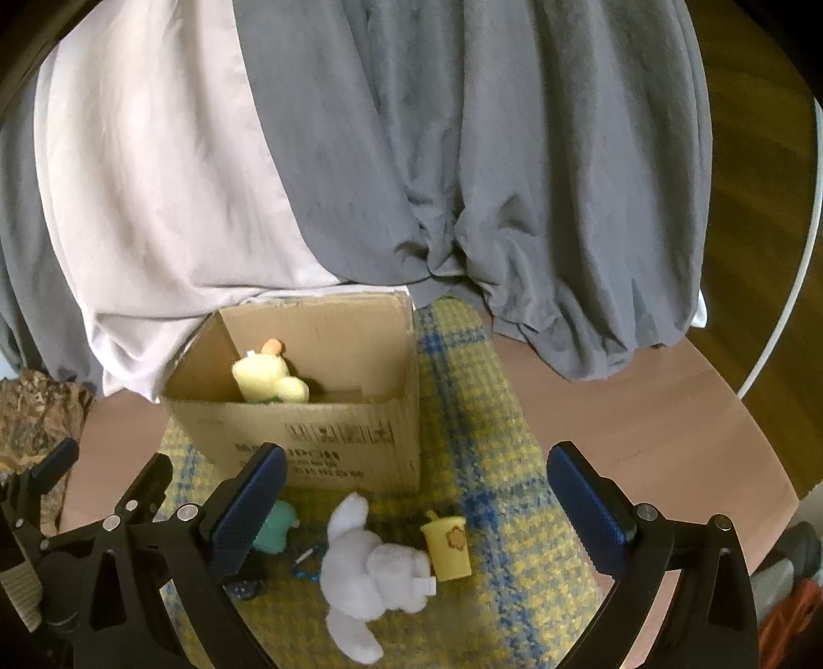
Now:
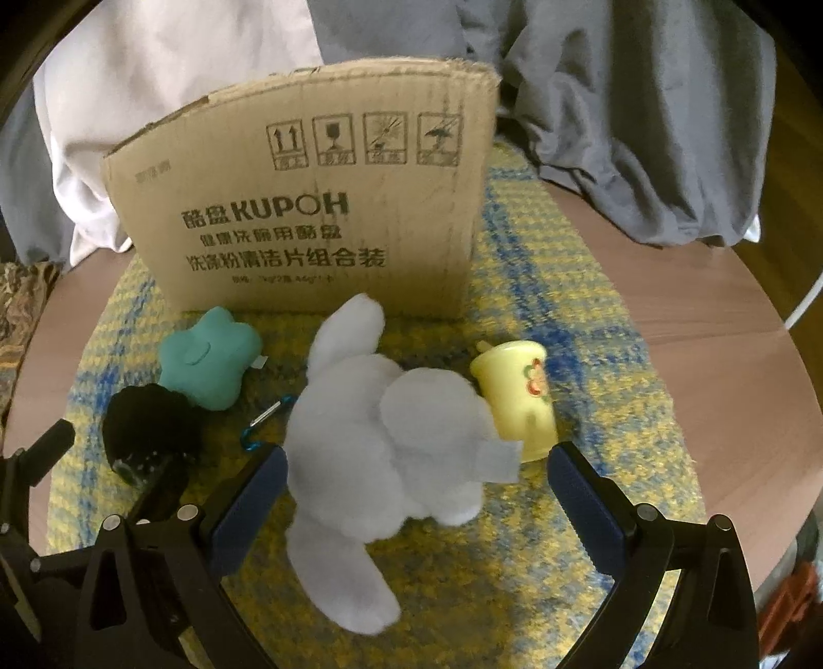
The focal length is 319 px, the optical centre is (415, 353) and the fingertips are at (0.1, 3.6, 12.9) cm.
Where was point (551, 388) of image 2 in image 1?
[470, 537]
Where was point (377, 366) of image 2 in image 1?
[364, 539]
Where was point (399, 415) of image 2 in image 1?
[376, 568]
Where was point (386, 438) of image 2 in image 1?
[371, 578]
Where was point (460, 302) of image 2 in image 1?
[415, 486]
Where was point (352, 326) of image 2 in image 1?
[350, 514]
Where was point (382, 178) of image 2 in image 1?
[355, 448]
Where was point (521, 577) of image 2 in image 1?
[455, 639]
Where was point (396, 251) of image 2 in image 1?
[370, 472]
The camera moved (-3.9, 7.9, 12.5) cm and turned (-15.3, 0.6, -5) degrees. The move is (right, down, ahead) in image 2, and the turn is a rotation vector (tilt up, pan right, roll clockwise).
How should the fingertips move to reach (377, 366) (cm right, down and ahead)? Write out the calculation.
In image 1: (364, 539)
Lens distortion: too large to triangulate
Depth: about 13.0 cm
Right of the camera = (x - centre x) * depth / focal length = (377 - 415) * 13.0 / 319 = -1.5 cm
Down from the camera = (y - centre y) * depth / focal length = (366 - 353) * 13.0 / 319 = 0.5 cm
From the fingertips = (right, down, depth) - fingertips = (-1.5, 0.5, 13.0) - (0.1, 3.6, 12.9) = (-1.6, -3.1, 0.1) cm
Between the fingers? no
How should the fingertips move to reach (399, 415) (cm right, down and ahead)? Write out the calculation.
In image 1: (376, 568)
Lens distortion: too large to triangulate
Depth: about 11.4 cm
Right of the camera = (x - centre x) * depth / focal length = (399 - 415) * 11.4 / 319 = -0.6 cm
Down from the camera = (y - centre y) * depth / focal length = (415 - 353) * 11.4 / 319 = 2.2 cm
From the fingertips = (right, down, depth) - fingertips = (-0.6, 2.2, 11.4) - (0.1, 3.6, 12.9) = (-0.7, -1.4, -1.5) cm
Between the fingers? maybe
